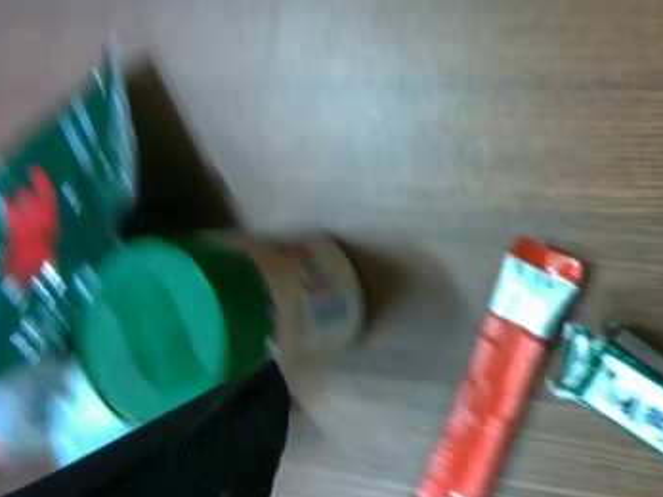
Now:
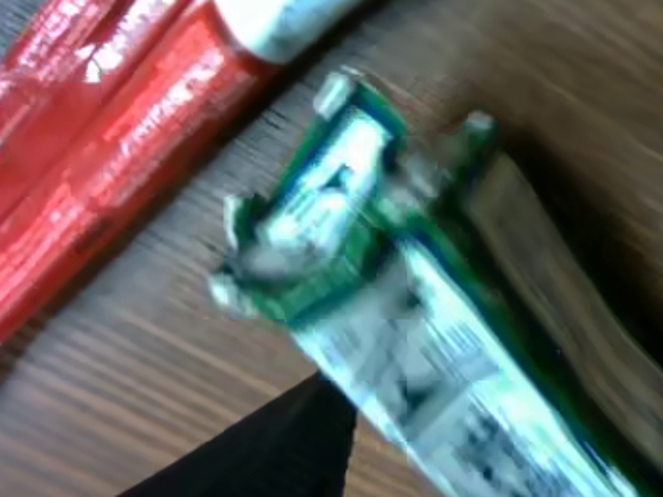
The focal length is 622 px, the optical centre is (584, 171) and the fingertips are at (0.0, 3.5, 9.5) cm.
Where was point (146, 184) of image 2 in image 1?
[520, 405]
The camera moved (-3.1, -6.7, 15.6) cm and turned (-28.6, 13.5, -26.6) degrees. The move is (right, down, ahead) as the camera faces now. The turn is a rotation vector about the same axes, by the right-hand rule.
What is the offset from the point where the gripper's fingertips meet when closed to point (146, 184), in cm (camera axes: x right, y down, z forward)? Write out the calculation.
In image 1: (520, 405)
Lens distortion: small
Without the rotation = (520, 405) rotated by (28.6, -13.5, 26.6) degrees = (344, 8)
Shift in x = 344 - 146 = 198 px
Pixels from centre = 344 - 584 = -240 px
Depth = (focal length * move right - pixels from centre * move ahead) / shift = (622 * (-3.1) - (-240) * 15.6) / 198 = (-1928.2 - (-3744)) / 198 = 1815.8 / 198 = 9.2 cm
Right of the camera = (x - centre x) * depth / focal length = (146 - 584) * 9.2 / 622 = -6.5 cm
Down from the camera = (y - centre y) * depth / focal length = (184 - 171) * 9.2 / 622 = 0.2 cm
From the fingertips = (right, down, depth) - fingertips = (-6.5, 0.2, 9.2) - (0.0, 3.5, 9.5) = (-6.5, -3.3, -0.3) cm
Between the fingers? no
